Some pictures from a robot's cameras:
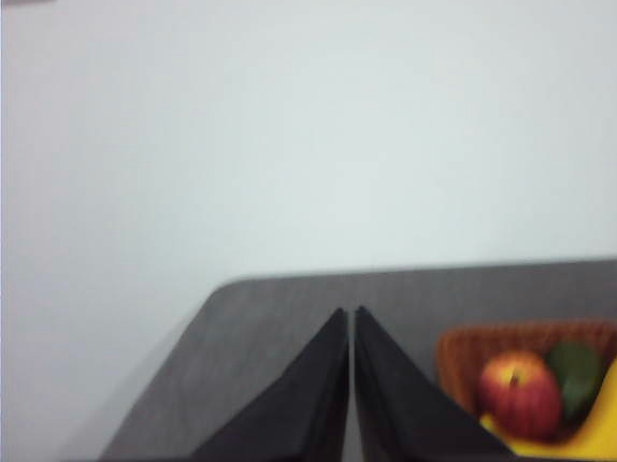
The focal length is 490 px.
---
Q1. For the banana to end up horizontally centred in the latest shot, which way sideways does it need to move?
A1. Left

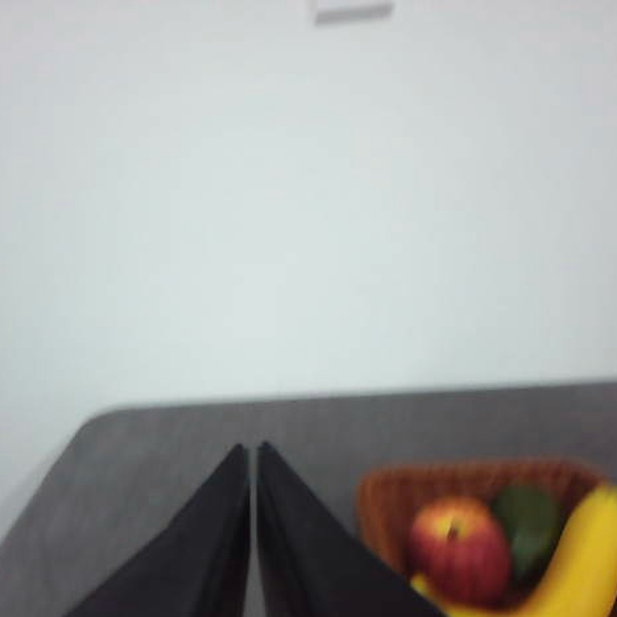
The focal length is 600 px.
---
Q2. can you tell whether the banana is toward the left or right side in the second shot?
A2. Right

